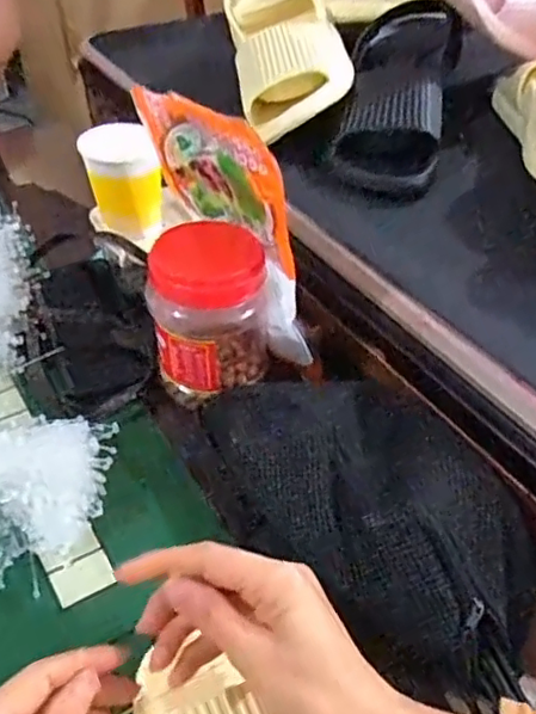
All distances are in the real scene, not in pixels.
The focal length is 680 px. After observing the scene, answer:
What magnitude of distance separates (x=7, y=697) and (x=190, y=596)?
90mm

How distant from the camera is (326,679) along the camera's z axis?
30.4 cm

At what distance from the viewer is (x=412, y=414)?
20.16 inches

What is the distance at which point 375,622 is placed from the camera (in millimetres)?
430

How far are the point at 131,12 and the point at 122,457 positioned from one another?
5.696ft

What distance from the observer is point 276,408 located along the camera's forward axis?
55.3 centimetres

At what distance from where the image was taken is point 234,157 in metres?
0.457

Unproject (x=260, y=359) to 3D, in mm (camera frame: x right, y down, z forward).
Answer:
(-6, 3, 563)

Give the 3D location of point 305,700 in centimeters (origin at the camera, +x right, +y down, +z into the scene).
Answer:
(1.7, 15.7, 30.0)

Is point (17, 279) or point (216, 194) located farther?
point (17, 279)

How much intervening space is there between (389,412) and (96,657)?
27.8cm

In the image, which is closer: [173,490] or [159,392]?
[173,490]

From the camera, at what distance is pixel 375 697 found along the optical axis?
307mm

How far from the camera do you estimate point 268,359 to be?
0.565 metres

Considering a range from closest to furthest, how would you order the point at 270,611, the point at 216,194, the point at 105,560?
the point at 270,611 → the point at 105,560 → the point at 216,194

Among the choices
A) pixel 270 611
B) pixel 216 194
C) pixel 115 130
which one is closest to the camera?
pixel 270 611

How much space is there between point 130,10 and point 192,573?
193.1cm

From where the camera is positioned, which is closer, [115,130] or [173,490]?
[173,490]

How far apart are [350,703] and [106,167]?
463 mm

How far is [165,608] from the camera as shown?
334 mm

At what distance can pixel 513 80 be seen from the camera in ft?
2.276

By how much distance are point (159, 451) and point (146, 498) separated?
0.043 m

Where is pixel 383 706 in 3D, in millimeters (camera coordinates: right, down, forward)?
(54, 164, 306)
